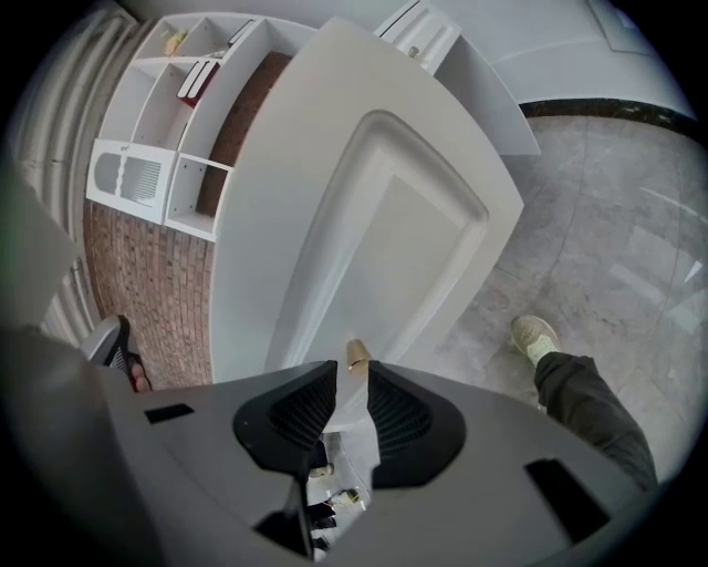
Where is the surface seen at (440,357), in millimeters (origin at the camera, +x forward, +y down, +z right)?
(654, 340, 393)

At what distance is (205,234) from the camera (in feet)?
1.739

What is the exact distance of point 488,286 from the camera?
1.800ft

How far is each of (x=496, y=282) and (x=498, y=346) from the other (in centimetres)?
23.5

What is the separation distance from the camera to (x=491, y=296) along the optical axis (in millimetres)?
530

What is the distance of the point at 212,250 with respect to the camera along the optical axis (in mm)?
832

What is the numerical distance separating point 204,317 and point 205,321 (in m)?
0.044

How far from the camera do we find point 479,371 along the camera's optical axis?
49.3 cm

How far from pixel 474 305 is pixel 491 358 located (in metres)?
0.216

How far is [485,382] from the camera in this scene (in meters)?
0.461

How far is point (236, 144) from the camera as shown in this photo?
620mm

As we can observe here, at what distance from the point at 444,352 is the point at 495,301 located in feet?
0.991

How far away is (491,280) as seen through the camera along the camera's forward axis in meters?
0.541

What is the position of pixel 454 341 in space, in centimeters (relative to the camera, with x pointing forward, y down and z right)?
(62.3, 25.9, 43.1)

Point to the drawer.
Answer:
(387,244)
